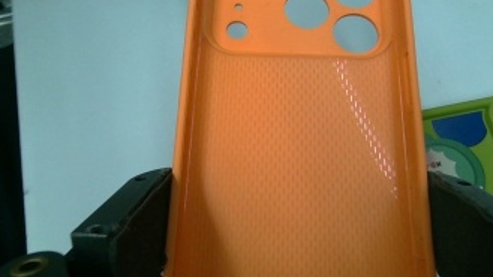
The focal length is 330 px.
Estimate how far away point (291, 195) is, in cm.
9.2
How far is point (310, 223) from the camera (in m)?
0.090
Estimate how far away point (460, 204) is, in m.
0.074
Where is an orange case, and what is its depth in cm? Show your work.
Position in the image: (300, 265)
Opposite edges: (174, 163), (424, 163)
Size in pixels = 424 - 174 = 250 px
True size ≈ 6.7 cm
Depth = focal length * true size / size in pixels = 330 * 6.7 / 250 = 8.8 cm
